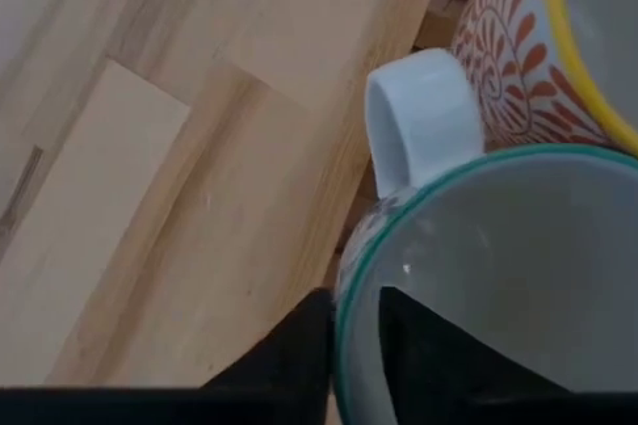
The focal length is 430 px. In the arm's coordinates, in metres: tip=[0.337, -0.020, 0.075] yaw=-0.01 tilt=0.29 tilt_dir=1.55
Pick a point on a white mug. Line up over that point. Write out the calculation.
White mug: pixel (559, 249)
Going straight down, the gripper lands at: (344, 268)
Gap right in the image ≈ 0.050 m
Gap up in the image ≈ 0.015 m
Image right, in the arm's axes = (cos(yaw), sin(yaw)) = (cos(-0.01), sin(-0.01)) = (1.000, -0.010)
Image up, in the arm's axes = (-sin(yaw), cos(yaw)) = (0.010, 1.000)
Move = gap right * image right + gap up * image up = 0.050 * (1.000, -0.010) + 0.015 * (0.010, 1.000) = (0.050, 0.014) m
New position = tip + move = (0.337, -0.020) + (0.050, 0.014) = (0.387, -0.006) m
Distance to move = sqrt(0.050^2 + 0.014^2) = 0.052 m
Already lined up (within 0.02 m)? 0.052 >= 0.02, so no
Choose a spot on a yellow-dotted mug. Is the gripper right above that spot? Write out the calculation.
Yellow-dotted mug: pixel (583, 83)
Going straight down, the gripper lands at: (344, 268)
Gap right in the image ≈ 0.039 m
Gap up in the image ≈ 0.048 m
Image right, in the arm's axes = (cos(yaw), sin(yaw)) = (cos(-0.01), sin(-0.01)) = (1.000, -0.010)
Image up, in the arm's axes = (-sin(yaw), cos(yaw)) = (0.010, 1.000)
Move = gap right * image right + gap up * image up = 0.039 * (1.000, -0.010) + 0.048 * (0.010, 1.000) = (0.039, 0.048) m
New position = tip + move = (0.337, -0.020) + (0.039, 0.048) = (0.376, 0.028) m
Distance to move = sqrt(0.039^2 + 0.048^2) = 0.062 m
Lined up (within 0.02 m)? 0.062 >= 0.02, so no
